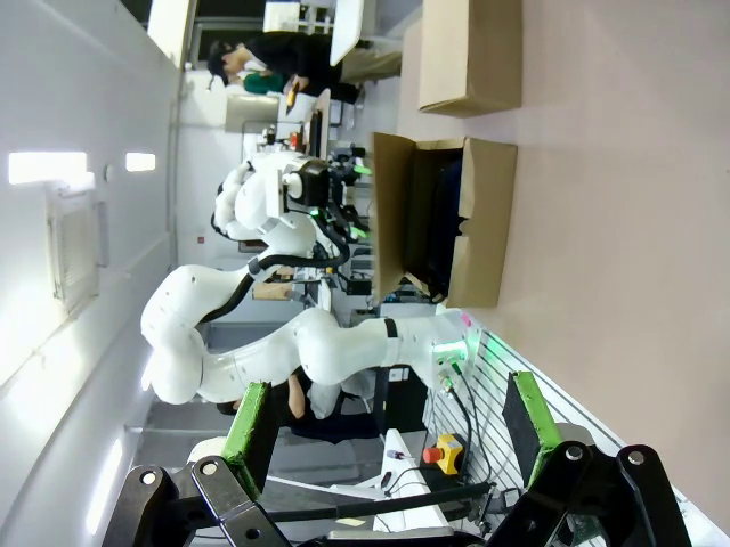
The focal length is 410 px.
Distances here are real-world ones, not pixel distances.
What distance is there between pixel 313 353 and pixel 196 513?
2.470ft

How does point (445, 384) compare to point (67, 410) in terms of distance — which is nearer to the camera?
point (445, 384)

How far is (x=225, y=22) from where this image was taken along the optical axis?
4492 mm

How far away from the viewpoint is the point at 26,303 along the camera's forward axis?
1.788 metres

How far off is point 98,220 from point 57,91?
1.165m

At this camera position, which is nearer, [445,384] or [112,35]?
[445,384]

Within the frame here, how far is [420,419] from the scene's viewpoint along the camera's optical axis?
2.408 meters

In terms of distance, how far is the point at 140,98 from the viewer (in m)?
3.515

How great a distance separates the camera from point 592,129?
1.297 ft

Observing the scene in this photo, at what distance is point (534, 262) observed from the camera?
0.514 metres

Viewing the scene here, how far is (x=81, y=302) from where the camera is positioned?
2522 mm

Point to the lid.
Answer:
[390, 211]

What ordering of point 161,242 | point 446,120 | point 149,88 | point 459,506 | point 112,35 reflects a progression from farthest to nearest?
point 161,242 → point 149,88 → point 112,35 → point 459,506 → point 446,120

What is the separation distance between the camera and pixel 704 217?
26.8cm

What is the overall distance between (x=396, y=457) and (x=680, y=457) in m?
0.900

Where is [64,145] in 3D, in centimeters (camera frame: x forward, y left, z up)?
(213.4, 197.3, 89.4)

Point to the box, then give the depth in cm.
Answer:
(479, 227), 55.3 cm

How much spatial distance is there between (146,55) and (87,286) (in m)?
2.496

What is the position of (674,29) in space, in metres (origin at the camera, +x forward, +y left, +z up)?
(0.258, -0.288, 0.235)
